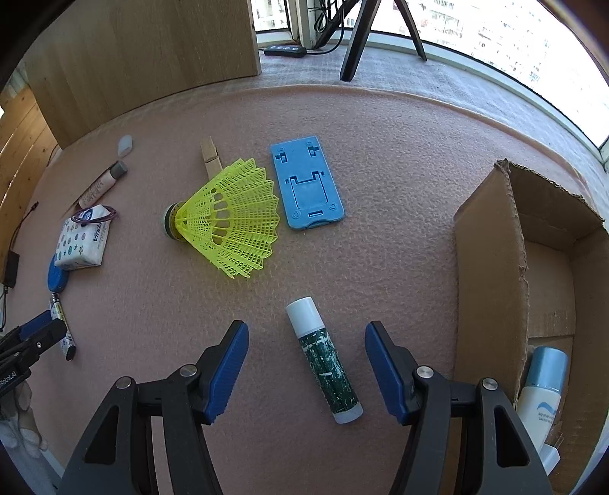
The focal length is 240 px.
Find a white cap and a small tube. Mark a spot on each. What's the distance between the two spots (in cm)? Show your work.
White cap: pixel (305, 318), depth ≈ 11.5 cm
Small tube: pixel (316, 342), depth ≈ 11.0 cm
Gap in the image plane ≈ 1.2 cm
Depth gap = 11.5 - 11.0 = 0.5 cm
Total distance = √(gap in the image plane² + depth gap²) = √(1.2² + 0.5²) = 1.3 cm
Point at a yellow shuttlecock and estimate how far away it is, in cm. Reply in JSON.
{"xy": [231, 219], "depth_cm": 14.0}
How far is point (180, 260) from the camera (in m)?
0.147
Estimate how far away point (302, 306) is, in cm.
11.8
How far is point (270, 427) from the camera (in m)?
0.110
